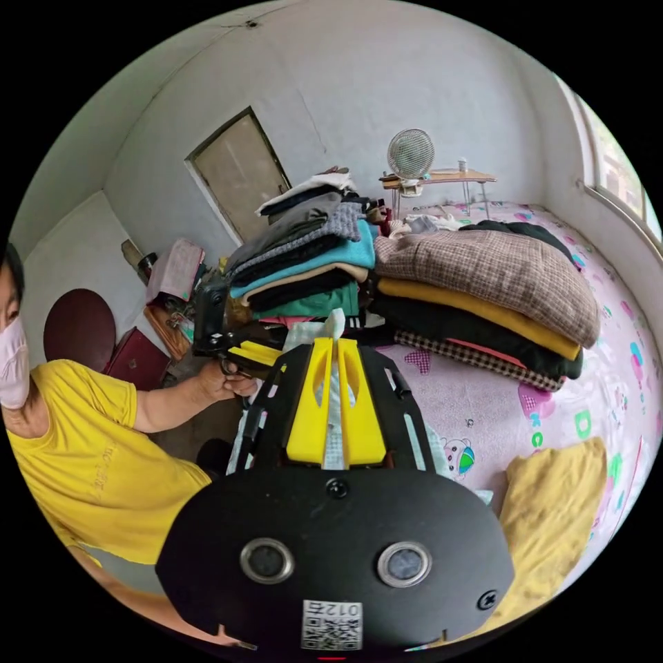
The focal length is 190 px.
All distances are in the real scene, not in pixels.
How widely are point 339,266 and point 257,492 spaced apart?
0.467 m

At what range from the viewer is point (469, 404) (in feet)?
1.219

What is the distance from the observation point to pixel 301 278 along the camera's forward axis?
478 millimetres

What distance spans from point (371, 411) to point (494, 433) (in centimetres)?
43.5

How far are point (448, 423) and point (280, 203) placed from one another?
1.112 m

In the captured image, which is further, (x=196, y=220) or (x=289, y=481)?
(x=196, y=220)

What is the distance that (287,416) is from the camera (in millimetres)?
70

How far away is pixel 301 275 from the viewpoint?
478 mm

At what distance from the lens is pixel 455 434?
0.340 meters

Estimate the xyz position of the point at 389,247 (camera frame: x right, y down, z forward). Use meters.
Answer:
(0.188, -0.298, 0.575)

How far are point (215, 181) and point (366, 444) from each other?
2.980 meters

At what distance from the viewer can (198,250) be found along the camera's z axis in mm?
2356

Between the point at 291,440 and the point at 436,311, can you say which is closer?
the point at 291,440

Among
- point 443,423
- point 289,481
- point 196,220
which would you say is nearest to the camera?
point 289,481

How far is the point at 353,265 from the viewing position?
45.3 cm

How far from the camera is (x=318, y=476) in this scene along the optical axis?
1.85 inches

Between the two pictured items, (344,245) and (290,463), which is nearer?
(290,463)

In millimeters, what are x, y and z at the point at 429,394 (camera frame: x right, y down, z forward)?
(242, 137, 432)

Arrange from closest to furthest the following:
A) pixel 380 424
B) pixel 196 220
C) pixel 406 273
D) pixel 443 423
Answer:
pixel 380 424, pixel 443 423, pixel 406 273, pixel 196 220

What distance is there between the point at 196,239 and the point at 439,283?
3.210 m

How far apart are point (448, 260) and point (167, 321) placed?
3.565m

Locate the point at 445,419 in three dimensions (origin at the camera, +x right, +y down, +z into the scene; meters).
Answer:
(0.258, 0.183, 0.372)

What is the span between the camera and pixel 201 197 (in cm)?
179.2
